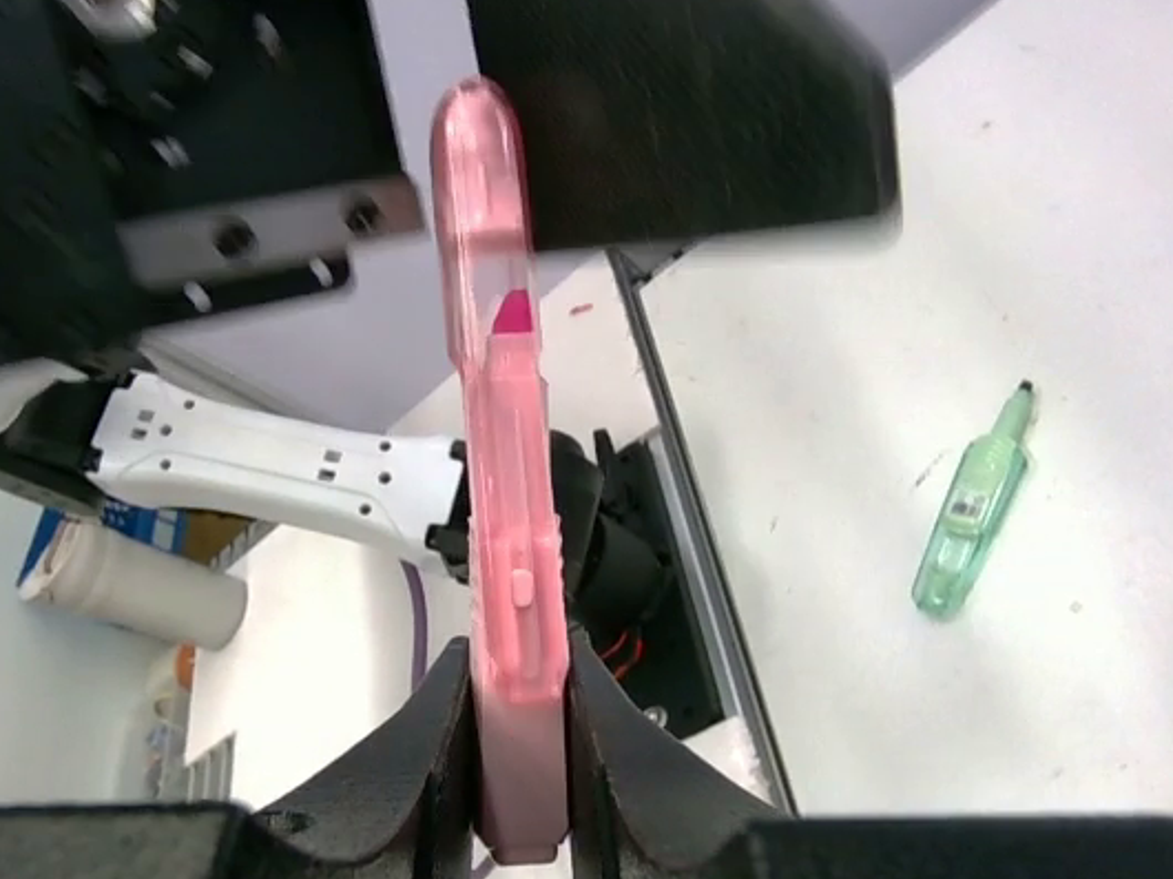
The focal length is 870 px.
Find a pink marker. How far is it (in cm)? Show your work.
Location: (476, 156)
Edges: (477, 80), (532, 862)
Size in the image = √((532 - 477)² + (862 - 80)²) = 784 px
Real size ≈ 10.4 cm
Distance from the camera = focal length · real size / size in the image = 870 · 10.4 / 784 = 11.5 cm
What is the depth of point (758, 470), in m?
0.51
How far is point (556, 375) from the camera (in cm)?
66.2
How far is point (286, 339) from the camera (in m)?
0.71
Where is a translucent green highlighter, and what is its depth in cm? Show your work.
Location: (992, 466)
Edges: (929, 615), (1028, 383)
Size in the image = √((1028 - 929)² + (615 - 383)²) = 252 px
Real size ≈ 11.8 cm
Distance from the camera = focal length · real size / size in the image = 870 · 11.8 / 252 = 40.7 cm
